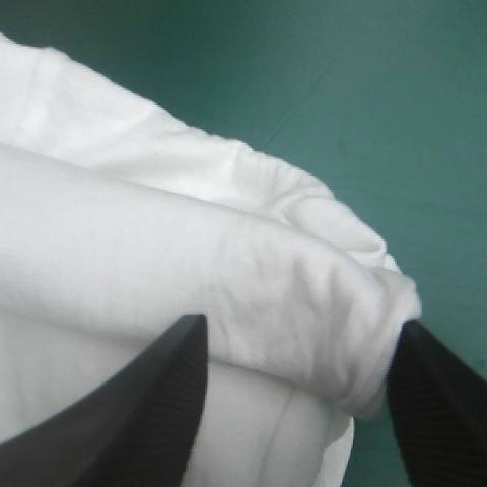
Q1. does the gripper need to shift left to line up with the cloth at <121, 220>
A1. Yes

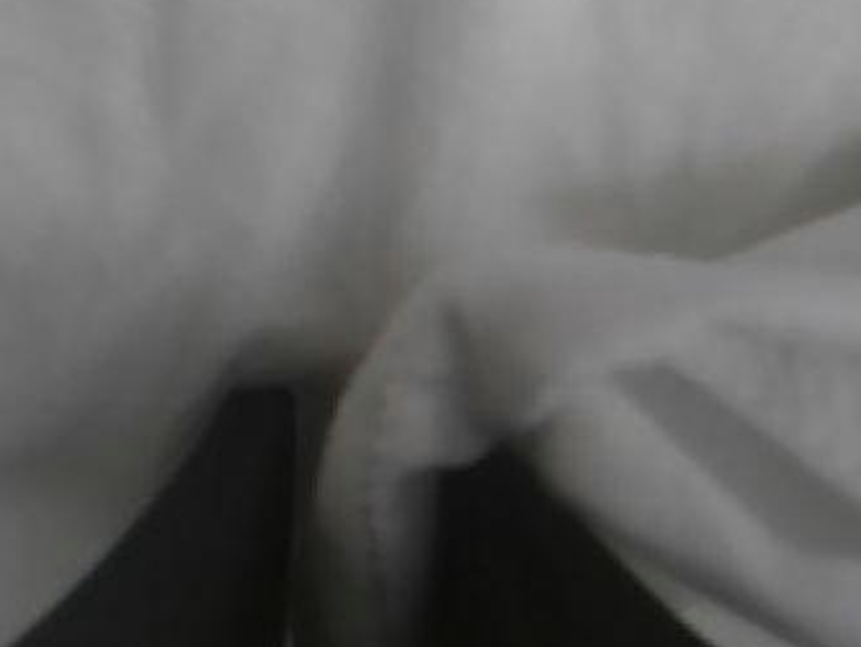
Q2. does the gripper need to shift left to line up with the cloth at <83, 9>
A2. Yes

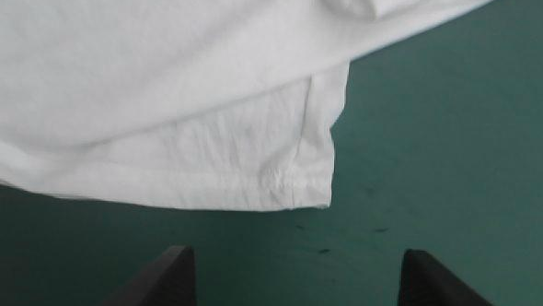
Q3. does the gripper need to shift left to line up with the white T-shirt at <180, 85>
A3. Yes

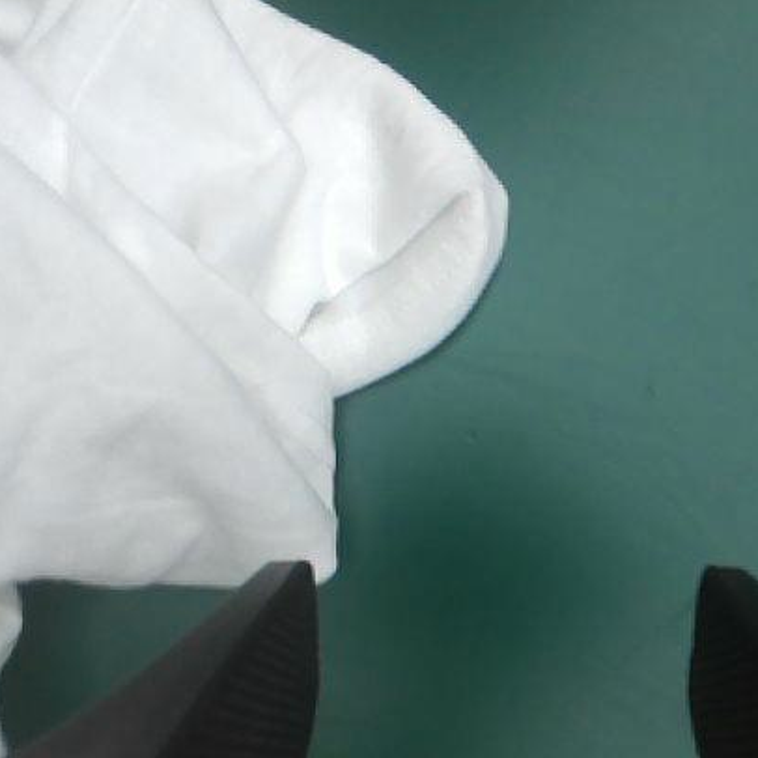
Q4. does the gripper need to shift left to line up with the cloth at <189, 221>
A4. Yes

